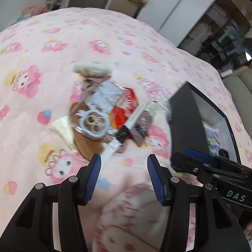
(1) Pick the nearer of the watch at (122, 136) and the box at (181, 123).
Solution: The watch
(2) What's the camera depth reading for the surface at (194, 145)? Roughly is fine.
Solution: 23 centimeters
(3) Measure the straight-line distance from the box at (181, 123) to the surface at (194, 145). Roughly is fine.
Solution: 8 centimeters
(4) How far away from the viewer does the surface at (33, 118) sit? Roughly is fine.
Solution: 17 centimeters
